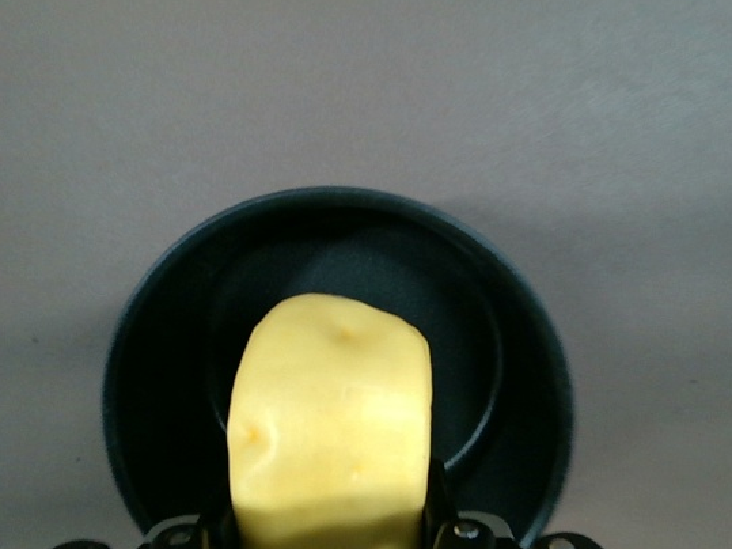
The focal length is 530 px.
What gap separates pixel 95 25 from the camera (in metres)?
0.262

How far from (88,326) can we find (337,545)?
20.8 centimetres

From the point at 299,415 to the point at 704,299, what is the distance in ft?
0.736

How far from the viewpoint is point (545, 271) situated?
256 millimetres

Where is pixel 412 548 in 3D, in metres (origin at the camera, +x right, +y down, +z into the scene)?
(0.012, 0.069, 0.129)

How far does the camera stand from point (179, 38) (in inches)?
10.24

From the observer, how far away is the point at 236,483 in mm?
126

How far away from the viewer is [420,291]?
25.9cm

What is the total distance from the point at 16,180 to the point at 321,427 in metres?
0.239

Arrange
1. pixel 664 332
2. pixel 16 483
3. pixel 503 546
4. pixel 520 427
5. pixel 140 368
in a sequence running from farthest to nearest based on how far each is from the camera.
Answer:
pixel 16 483
pixel 664 332
pixel 520 427
pixel 140 368
pixel 503 546

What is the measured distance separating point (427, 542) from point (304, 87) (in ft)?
0.687

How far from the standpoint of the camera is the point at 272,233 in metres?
0.257

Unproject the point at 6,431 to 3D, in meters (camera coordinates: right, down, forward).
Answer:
(-0.198, 0.087, 0.286)

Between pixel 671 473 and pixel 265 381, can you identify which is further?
pixel 671 473

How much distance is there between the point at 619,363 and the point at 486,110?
14.1 cm

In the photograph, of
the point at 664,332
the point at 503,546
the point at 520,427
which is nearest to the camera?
the point at 503,546

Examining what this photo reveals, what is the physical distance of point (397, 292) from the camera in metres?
0.260

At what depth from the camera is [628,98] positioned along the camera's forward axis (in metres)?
0.249

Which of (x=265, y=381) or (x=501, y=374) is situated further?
(x=501, y=374)

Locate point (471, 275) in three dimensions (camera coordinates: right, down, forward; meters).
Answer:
(0.051, 0.000, 0.254)

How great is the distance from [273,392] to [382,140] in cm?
16.1

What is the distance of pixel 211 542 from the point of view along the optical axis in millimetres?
113
